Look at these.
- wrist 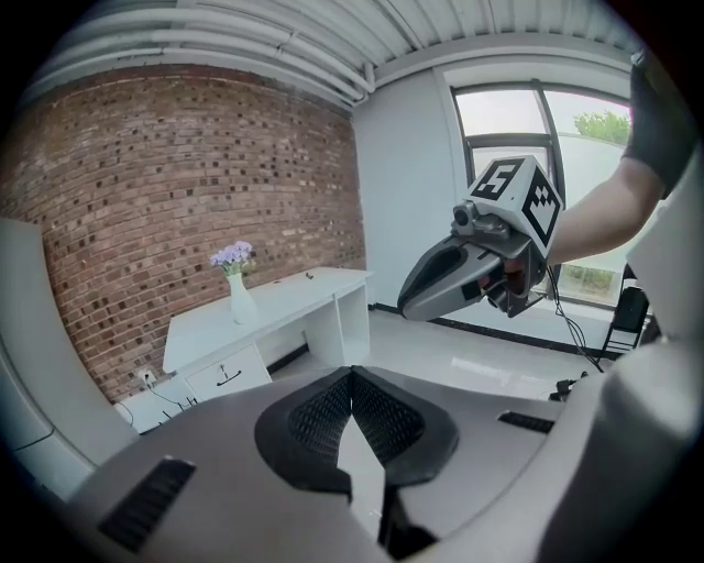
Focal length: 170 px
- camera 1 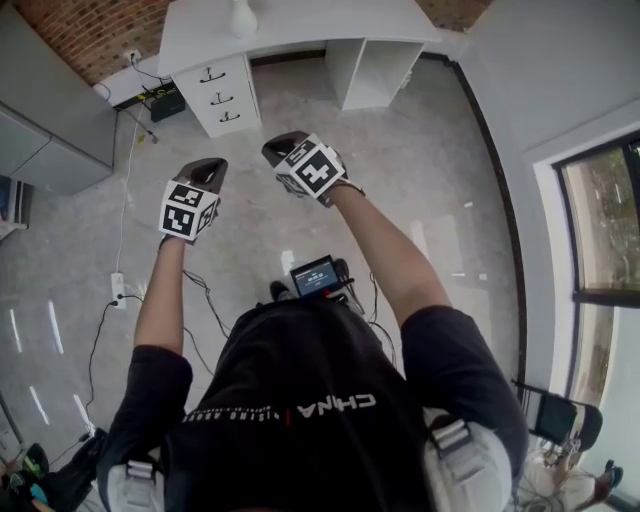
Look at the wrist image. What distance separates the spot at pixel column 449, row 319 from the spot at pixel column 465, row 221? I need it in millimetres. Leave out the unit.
1828
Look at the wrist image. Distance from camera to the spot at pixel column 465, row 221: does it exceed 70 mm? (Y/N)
Y
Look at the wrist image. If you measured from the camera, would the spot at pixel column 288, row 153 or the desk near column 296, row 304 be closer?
desk near column 296, row 304
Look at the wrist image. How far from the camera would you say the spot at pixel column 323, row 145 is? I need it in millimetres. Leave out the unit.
1383
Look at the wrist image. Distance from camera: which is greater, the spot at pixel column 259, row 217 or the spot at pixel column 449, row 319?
spot at pixel column 449, row 319
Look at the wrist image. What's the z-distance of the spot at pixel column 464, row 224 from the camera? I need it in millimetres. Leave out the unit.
160
